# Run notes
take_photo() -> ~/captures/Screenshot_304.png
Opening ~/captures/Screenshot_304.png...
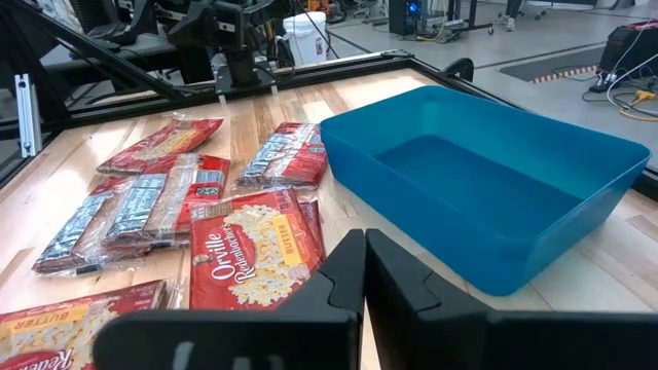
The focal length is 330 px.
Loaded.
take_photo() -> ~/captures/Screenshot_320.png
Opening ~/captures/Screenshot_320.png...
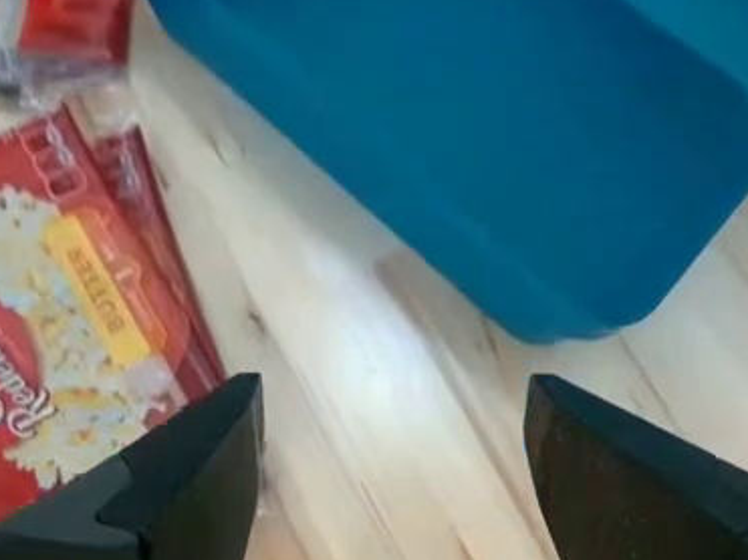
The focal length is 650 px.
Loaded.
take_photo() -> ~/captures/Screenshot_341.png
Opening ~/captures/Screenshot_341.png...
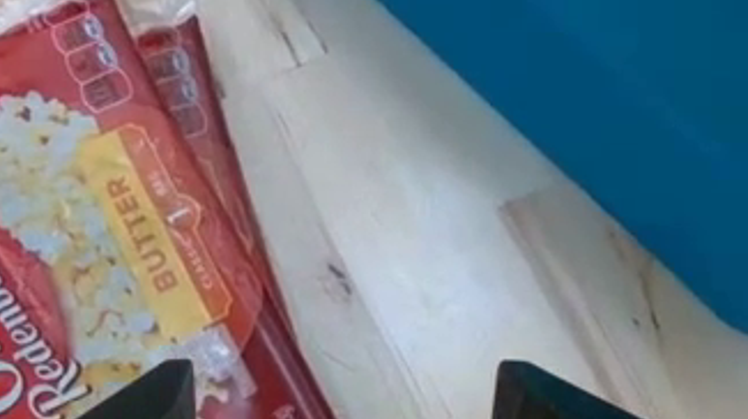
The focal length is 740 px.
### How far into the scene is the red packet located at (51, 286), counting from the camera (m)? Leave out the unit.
0.200

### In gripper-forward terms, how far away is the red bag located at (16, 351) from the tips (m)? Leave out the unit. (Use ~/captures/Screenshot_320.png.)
0.106

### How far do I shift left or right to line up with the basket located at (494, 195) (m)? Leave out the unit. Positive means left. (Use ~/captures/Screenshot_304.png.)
-0.156

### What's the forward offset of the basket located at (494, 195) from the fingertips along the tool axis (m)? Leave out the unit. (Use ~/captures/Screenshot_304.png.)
0.221

